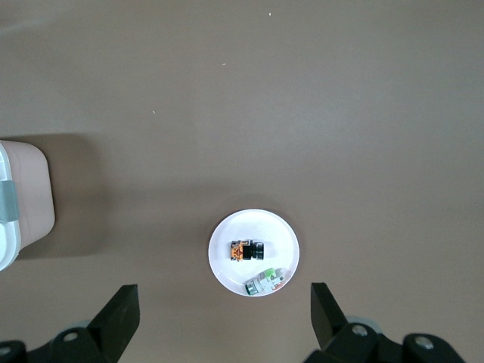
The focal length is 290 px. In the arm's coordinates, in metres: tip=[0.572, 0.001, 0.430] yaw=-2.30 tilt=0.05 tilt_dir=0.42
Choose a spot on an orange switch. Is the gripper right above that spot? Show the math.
Orange switch: at (246, 249)
Spot straight below the gripper: (245, 191)
Offset right in the image ≈ 0.000 m
Offset up in the image ≈ -0.114 m
Image right, in the arm's axes = (cos(yaw), sin(yaw)) = (cos(-2.30), sin(-2.30)) = (-0.666, -0.746)
Image up, in the arm's axes = (-sin(yaw), cos(yaw)) = (0.746, -0.666)
Move = offset right × image right + offset up × image up = 0.000 × (-0.666, -0.746) + (-0.114) × (0.746, -0.666) = (-0.085, 0.076) m
New position = tip + move = (0.572, 0.001) + (-0.085, 0.076) = (0.487, 0.077) m
Distance to move = √((-0.085)² + 0.076²) = 0.114 m
Lined up (within 0.02 m)? 0.114 ≥ 0.02, so no
